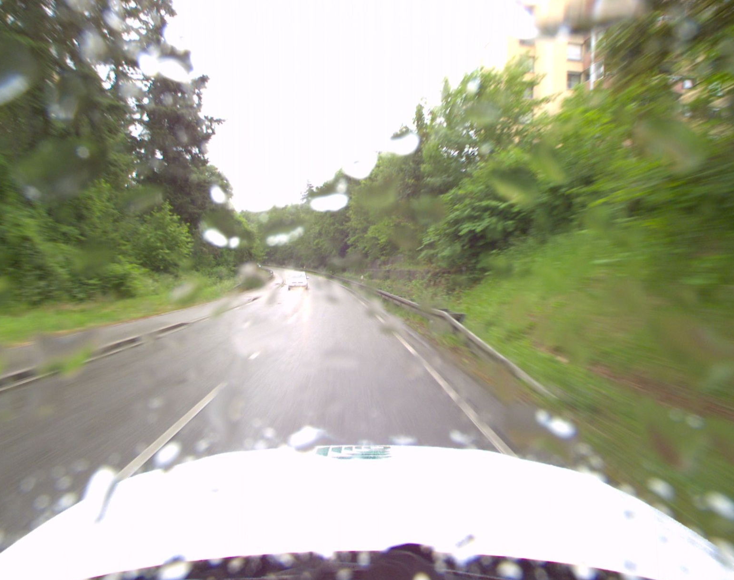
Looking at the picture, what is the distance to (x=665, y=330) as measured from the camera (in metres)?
6.40

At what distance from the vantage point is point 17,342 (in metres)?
9.01

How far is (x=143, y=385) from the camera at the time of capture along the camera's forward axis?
6.56 metres

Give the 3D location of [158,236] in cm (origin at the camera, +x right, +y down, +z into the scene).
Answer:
(-1622, -408, 3484)

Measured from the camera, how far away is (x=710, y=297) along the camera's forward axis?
6.35 meters

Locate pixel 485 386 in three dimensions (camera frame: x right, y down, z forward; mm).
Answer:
(1525, 1219, 6102)

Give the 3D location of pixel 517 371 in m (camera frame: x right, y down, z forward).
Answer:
(1.91, 1.01, 6.02)

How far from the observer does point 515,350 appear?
757 cm

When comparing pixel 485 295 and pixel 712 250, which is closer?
pixel 712 250

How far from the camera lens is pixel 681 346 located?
5963 mm

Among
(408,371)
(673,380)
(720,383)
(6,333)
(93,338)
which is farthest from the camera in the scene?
(93,338)

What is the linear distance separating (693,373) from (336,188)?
215ft

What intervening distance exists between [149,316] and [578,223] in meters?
13.6

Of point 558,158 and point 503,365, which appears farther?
point 558,158

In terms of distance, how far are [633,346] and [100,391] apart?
739 cm

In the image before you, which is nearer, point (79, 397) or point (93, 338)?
point (79, 397)

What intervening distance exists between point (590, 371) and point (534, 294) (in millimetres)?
4262

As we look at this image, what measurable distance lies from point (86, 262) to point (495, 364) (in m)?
19.1

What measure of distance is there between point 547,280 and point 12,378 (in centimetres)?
1062

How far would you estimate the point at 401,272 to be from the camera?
25821 mm

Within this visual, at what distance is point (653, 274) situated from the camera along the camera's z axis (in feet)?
25.3

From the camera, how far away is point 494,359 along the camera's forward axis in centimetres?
696

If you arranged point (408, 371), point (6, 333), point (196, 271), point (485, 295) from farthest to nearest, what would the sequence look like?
point (196, 271) → point (485, 295) → point (6, 333) → point (408, 371)
